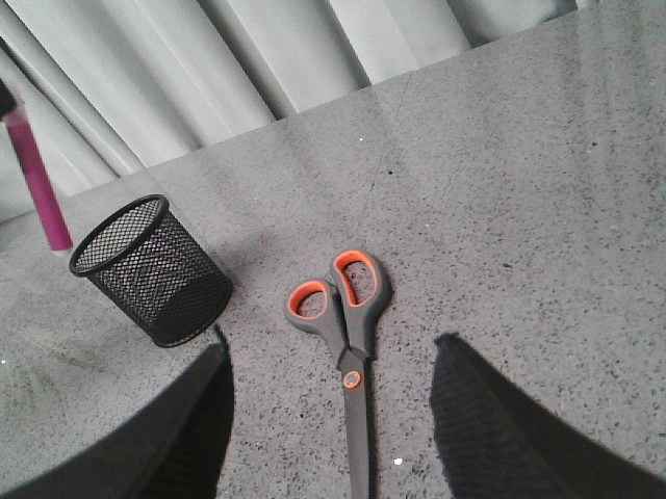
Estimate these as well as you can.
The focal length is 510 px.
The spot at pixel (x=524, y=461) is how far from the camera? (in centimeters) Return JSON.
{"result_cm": 6.8}
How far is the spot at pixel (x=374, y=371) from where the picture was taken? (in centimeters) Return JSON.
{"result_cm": 30.2}
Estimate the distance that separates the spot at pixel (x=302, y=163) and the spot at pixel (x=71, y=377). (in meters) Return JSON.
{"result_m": 0.314}
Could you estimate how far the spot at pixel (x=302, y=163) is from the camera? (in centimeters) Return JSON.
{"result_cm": 58.1}
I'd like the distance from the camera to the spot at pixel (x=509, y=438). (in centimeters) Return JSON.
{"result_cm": 7.4}
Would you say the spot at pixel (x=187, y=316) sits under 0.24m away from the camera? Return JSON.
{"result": false}
